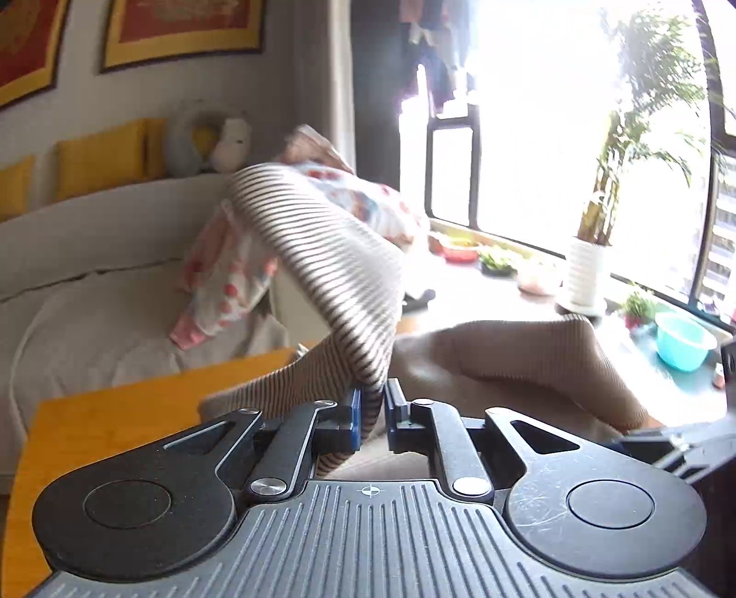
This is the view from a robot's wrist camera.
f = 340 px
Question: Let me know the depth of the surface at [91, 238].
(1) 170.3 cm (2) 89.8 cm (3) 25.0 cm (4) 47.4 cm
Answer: 2

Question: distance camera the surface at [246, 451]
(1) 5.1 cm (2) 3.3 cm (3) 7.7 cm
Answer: 3

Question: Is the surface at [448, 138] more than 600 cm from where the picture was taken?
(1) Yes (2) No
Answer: 2

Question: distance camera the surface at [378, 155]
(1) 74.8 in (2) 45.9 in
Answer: 2

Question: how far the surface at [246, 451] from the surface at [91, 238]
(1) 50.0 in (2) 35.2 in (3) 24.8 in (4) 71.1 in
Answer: 1

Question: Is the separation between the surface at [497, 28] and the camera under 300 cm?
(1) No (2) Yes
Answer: 2

